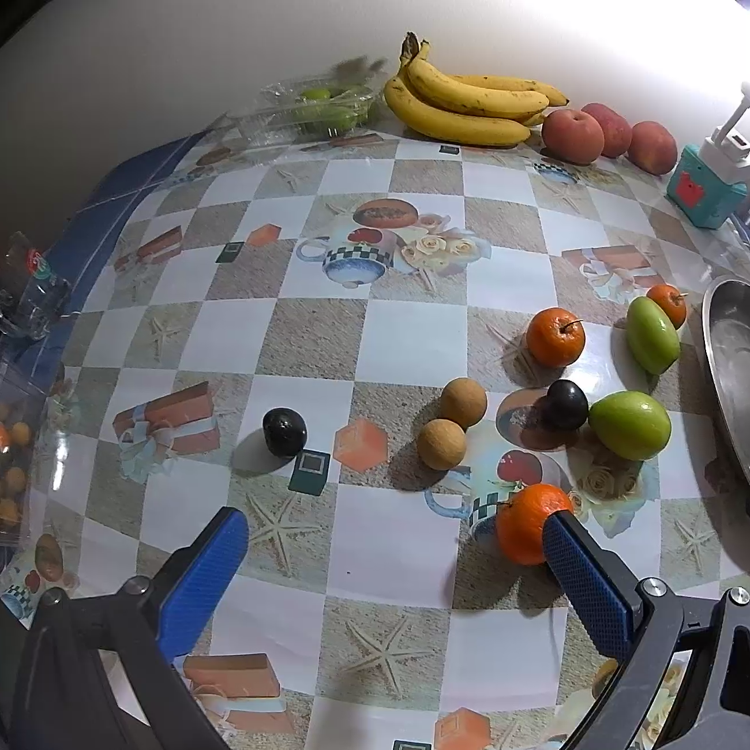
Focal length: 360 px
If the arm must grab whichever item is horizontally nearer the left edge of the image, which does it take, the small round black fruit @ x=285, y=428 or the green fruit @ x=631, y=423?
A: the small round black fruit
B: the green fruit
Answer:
A: the small round black fruit
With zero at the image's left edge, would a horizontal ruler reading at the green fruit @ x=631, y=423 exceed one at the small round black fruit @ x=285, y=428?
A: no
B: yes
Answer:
B: yes
